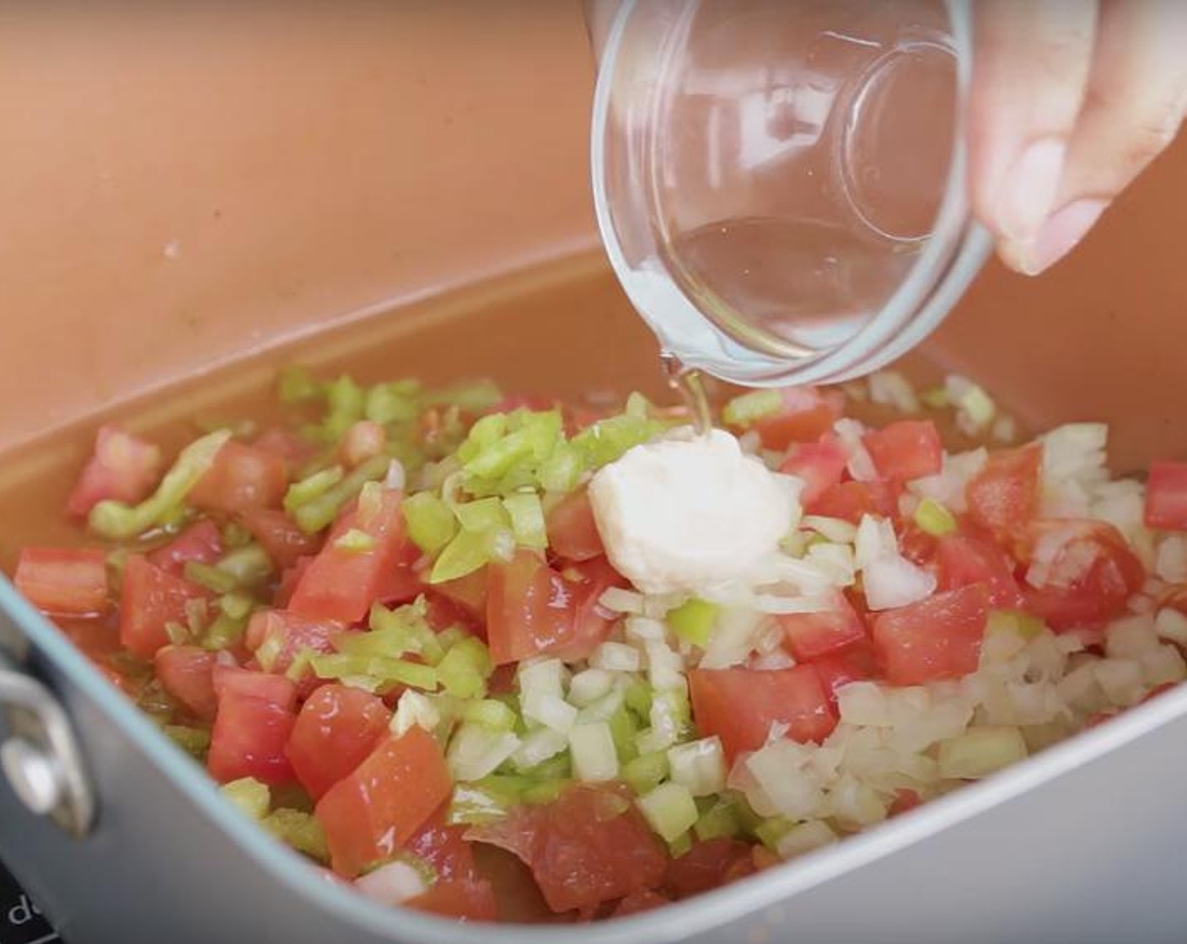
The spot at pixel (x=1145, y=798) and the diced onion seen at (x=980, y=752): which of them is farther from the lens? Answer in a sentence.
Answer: Of the spot at pixel (x=1145, y=798) and the diced onion seen at (x=980, y=752), the camera is farther from the diced onion seen at (x=980, y=752).
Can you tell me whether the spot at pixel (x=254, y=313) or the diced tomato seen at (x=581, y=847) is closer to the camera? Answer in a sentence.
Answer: Of the diced tomato seen at (x=581, y=847) and the spot at pixel (x=254, y=313), the one nearer the lens is the diced tomato seen at (x=581, y=847).
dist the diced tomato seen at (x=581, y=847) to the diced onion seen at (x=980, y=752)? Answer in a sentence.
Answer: Going straight from the diced tomato seen at (x=581, y=847) to the diced onion seen at (x=980, y=752) covers 5.3 centimeters.
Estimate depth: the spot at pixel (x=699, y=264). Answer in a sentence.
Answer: The estimated depth of the spot at pixel (x=699, y=264) from the camera is 37.9 centimeters.
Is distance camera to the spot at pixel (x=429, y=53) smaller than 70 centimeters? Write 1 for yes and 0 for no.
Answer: 1
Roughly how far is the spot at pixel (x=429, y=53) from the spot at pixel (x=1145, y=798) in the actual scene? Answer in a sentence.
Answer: The vector from the spot at pixel (x=429, y=53) to the spot at pixel (x=1145, y=798) has a length of 19.8 centimeters.
